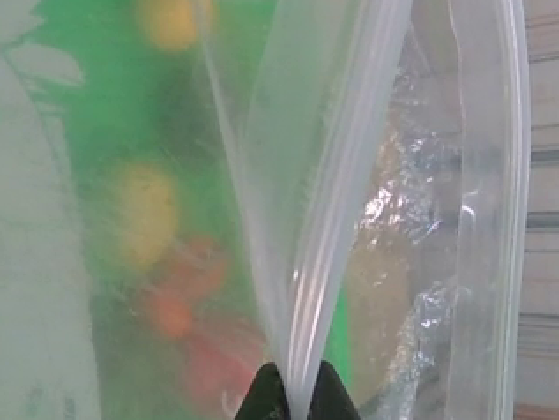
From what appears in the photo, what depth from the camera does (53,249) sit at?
38.9 centimetres

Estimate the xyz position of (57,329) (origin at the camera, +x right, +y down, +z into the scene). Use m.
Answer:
(-0.123, 0.065, 0.386)

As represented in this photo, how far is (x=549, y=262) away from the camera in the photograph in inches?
30.25

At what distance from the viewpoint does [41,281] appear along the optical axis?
0.38 meters

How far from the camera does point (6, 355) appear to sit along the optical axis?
0.37m

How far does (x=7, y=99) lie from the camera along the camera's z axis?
1.237ft

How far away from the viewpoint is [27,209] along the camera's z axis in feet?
1.26

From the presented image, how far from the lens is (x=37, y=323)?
0.38 m

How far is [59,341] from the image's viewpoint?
0.39 meters

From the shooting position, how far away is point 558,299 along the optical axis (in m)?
0.77
